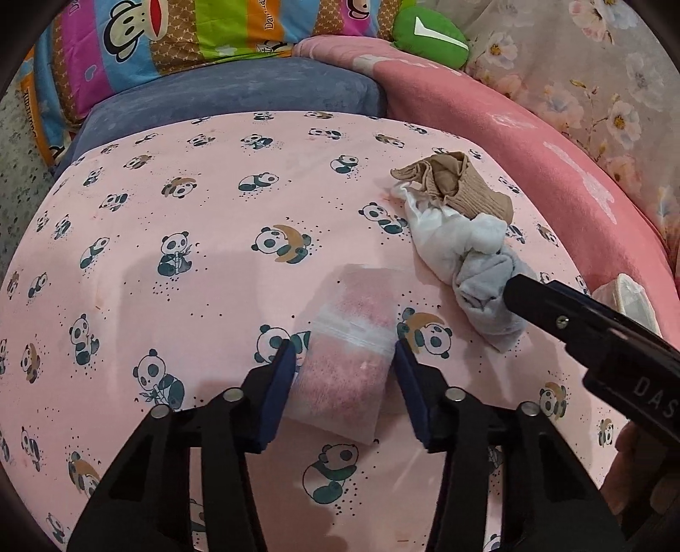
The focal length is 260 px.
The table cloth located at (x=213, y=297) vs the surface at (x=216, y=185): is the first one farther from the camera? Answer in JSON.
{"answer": false}
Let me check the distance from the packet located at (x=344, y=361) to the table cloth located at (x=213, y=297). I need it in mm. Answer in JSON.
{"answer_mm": 79}
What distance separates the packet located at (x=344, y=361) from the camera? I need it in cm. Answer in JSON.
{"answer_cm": 11.3}
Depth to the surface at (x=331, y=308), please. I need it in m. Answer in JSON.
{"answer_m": 0.135}
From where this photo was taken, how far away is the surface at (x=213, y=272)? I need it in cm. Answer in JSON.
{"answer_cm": 14.0}
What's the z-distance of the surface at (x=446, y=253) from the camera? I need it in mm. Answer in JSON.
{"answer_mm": 143}
